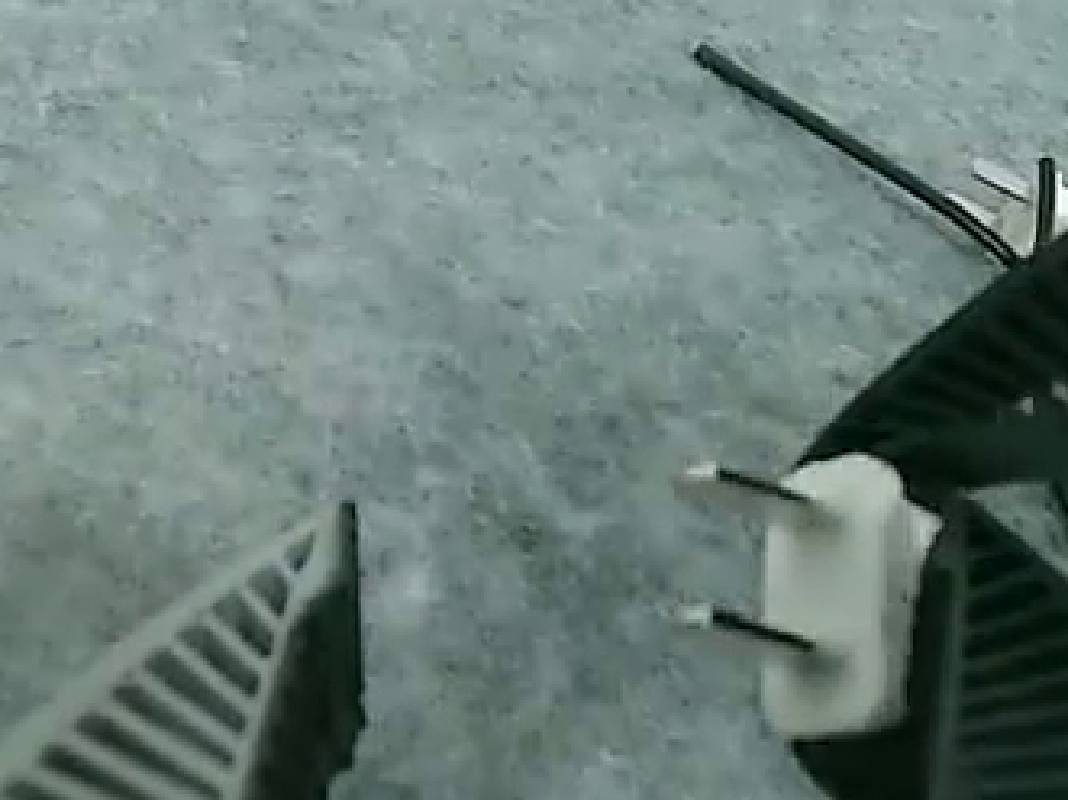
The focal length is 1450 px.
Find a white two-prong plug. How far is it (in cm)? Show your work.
Location: (846, 537)
Opposite edges: (809, 466), (809, 737)
Apparent size = 737 - 466 = 271 px
True size ≈ 2.5 cm
Distance = focal length × true size / apparent size = 1450 × 2.5 / 271 = 13.4 cm
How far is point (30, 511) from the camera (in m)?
0.20
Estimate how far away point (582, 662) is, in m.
0.22
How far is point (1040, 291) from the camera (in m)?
0.13
